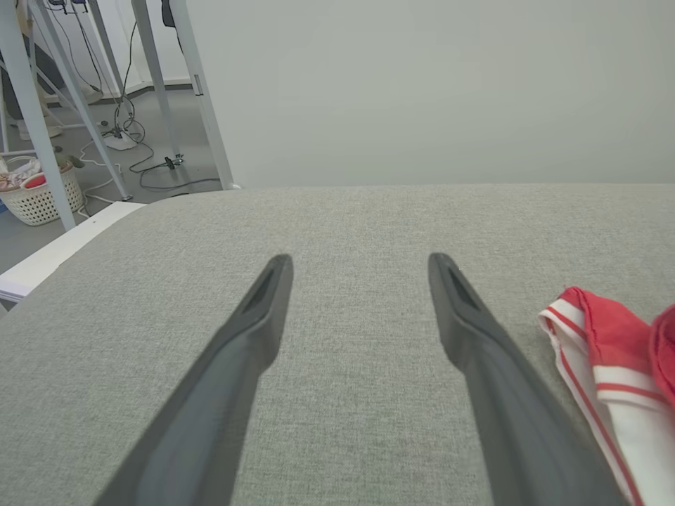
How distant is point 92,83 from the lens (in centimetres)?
213.7

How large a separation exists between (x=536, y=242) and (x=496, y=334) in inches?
10.01

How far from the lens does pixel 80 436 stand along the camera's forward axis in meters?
0.197

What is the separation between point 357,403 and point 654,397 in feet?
0.468

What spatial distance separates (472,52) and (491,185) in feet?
0.811

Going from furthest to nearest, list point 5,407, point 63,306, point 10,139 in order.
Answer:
point 10,139 > point 63,306 > point 5,407

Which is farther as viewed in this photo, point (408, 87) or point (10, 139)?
point (10, 139)

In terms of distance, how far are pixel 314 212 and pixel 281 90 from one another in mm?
334

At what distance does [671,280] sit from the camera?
9.40 inches

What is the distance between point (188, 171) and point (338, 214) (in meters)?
1.286

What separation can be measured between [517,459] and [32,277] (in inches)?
33.65

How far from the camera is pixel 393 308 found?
0.244 metres

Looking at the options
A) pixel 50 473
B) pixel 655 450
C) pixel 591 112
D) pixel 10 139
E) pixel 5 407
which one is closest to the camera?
pixel 655 450

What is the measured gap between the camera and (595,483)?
0.050 m

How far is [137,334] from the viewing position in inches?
9.97

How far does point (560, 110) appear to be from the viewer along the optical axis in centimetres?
52.8

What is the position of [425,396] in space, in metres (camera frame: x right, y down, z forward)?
(0.049, 0.080, 0.192)

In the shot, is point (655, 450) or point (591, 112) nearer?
point (655, 450)

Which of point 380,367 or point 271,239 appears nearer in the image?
point 380,367

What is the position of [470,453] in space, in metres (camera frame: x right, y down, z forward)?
(0.066, 0.099, 0.169)

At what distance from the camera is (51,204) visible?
3.798 feet

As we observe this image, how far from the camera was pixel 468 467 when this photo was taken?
0.540 ft

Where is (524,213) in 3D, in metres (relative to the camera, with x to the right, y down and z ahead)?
(0.184, -0.039, 0.329)
